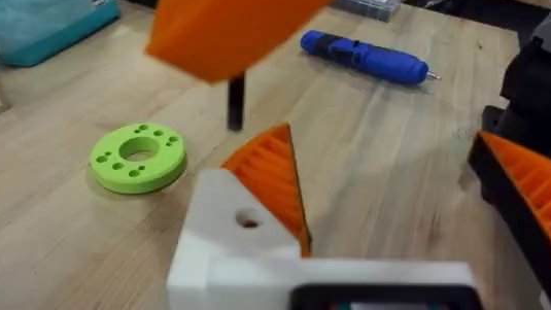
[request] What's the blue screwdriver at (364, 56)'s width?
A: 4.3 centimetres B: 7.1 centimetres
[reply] A
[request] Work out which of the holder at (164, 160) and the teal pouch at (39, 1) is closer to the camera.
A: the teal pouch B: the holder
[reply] B
